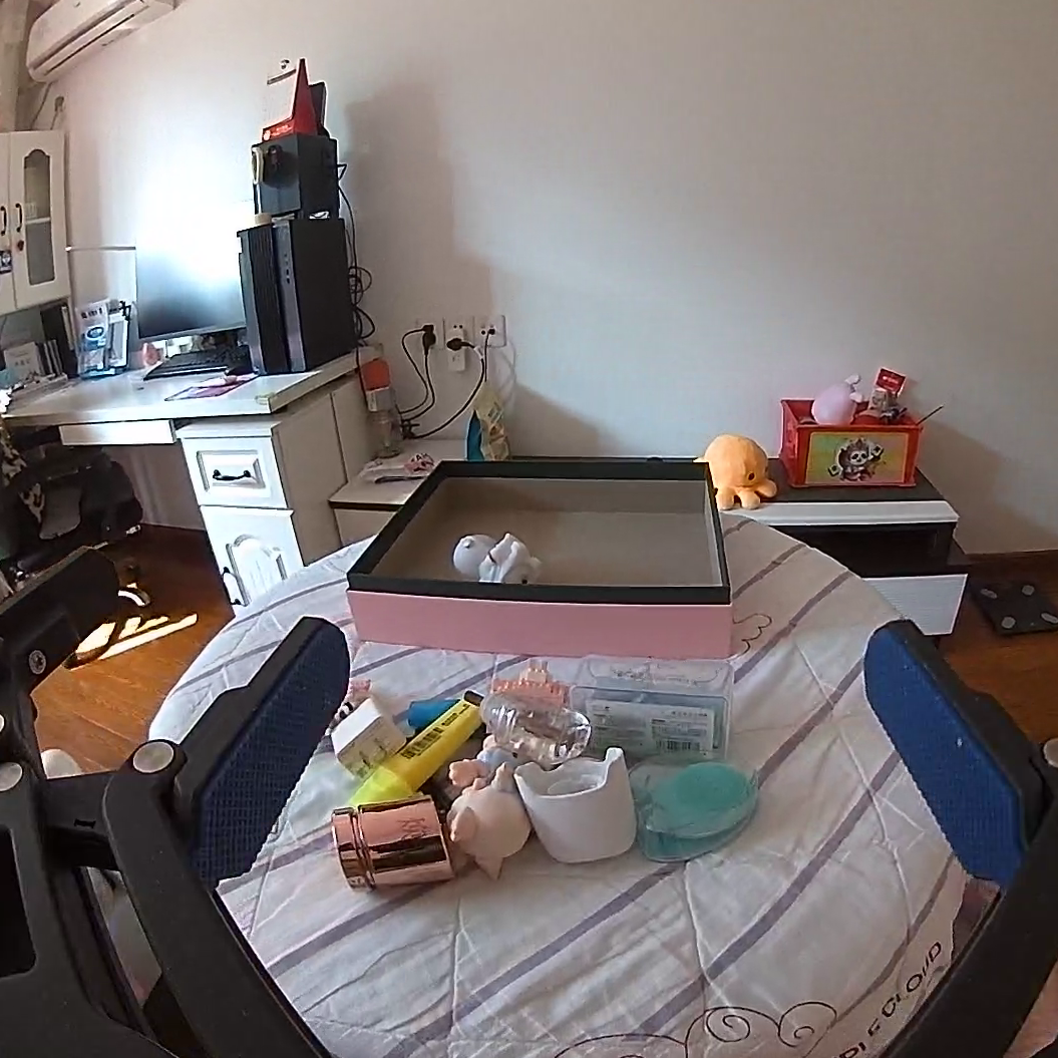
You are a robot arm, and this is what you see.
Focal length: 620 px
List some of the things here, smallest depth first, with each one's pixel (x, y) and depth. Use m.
- rose gold metallic cup: [401, 842], 0.233 m
- white animal figurine: [489, 822], 0.249 m
- white plastic holder: [581, 809], 0.257 m
- yellow highlighter: [400, 776], 0.288 m
- small white box: [368, 735], 0.300 m
- clear plastic box: [672, 710], 0.317 m
- white animal figurine: [481, 558], 0.481 m
- pink box: [631, 552], 0.562 m
- black computer tower: [295, 174], 1.248 m
- black computer tower: [296, 279], 1.274 m
- orange octopus plush: [738, 466], 1.348 m
- red storage box: [867, 450], 1.388 m
- computer monitor: [188, 281], 1.482 m

